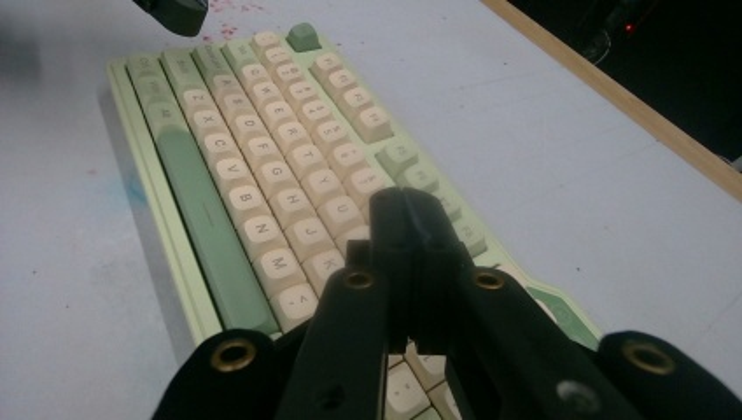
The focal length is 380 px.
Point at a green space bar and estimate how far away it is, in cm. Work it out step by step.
Pixel: (235, 289)
Edges: (192, 243), (232, 226)
Apparent size = √((232 - 192)² + (243 - 226)²) = 43 px
Real size ≈ 1.8 cm
Distance = focal length · real size / apparent size = 380 · 1.8 / 43 = 15.9 cm
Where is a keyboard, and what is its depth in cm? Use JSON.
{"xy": [268, 142], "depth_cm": 19.8}
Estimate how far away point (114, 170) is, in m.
0.203
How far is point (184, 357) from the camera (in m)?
0.155
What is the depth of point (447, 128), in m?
0.290
